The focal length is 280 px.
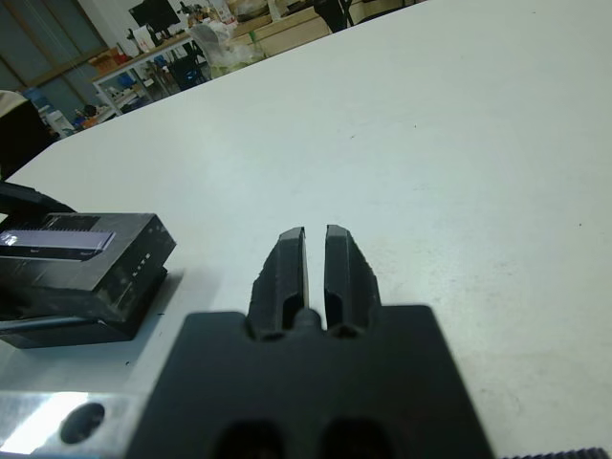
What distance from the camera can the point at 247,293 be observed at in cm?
15.2

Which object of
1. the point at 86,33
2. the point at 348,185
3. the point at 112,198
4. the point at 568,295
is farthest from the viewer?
the point at 86,33

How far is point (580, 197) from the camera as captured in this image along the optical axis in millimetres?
124

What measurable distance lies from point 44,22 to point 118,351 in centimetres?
553.7

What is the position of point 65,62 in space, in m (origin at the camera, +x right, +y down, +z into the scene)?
(-3.361, -2.457, 3.674)

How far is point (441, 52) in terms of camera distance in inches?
11.41

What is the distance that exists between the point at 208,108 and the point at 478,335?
0.477m

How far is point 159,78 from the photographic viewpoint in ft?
11.693

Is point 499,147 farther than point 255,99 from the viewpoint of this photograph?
No

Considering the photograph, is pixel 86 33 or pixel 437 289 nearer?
pixel 437 289

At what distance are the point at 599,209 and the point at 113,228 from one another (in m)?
0.233

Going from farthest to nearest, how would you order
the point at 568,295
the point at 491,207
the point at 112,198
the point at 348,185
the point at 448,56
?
the point at 112,198
the point at 448,56
the point at 348,185
the point at 491,207
the point at 568,295

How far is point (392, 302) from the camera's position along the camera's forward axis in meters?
0.121

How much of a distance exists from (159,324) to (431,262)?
147 mm

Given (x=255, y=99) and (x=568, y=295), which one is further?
(x=255, y=99)

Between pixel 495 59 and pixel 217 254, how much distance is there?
0.912ft

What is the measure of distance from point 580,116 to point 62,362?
33.2cm

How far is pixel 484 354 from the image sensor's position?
9.7 centimetres

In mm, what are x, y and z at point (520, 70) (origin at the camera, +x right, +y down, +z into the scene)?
(158, -135, 215)

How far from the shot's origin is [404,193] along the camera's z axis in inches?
6.48

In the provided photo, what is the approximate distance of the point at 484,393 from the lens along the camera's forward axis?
9.0cm

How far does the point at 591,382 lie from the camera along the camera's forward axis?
82 millimetres

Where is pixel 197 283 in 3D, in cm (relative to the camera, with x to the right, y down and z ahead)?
(-7.1, 2.3, 17.1)
